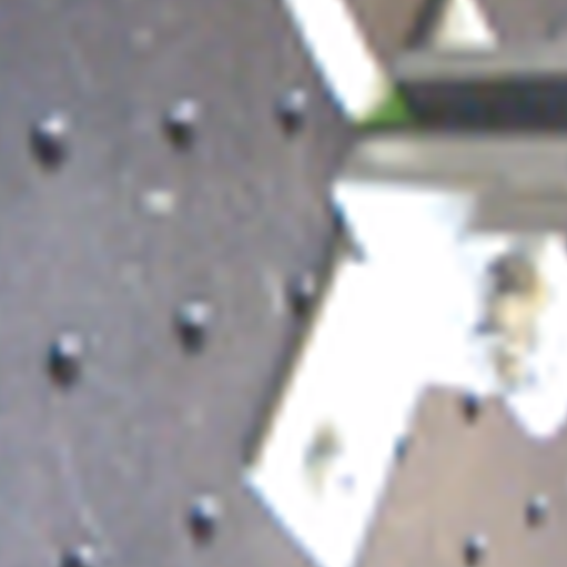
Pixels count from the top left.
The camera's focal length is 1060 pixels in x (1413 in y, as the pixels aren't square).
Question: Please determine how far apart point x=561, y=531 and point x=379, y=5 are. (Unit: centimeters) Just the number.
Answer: 11

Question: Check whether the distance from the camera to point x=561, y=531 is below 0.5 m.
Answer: Yes.

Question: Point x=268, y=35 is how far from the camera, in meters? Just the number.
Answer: 0.18

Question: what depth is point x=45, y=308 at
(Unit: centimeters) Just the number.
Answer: 15

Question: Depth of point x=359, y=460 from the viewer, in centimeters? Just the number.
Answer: 20

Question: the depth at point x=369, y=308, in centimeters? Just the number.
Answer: 20

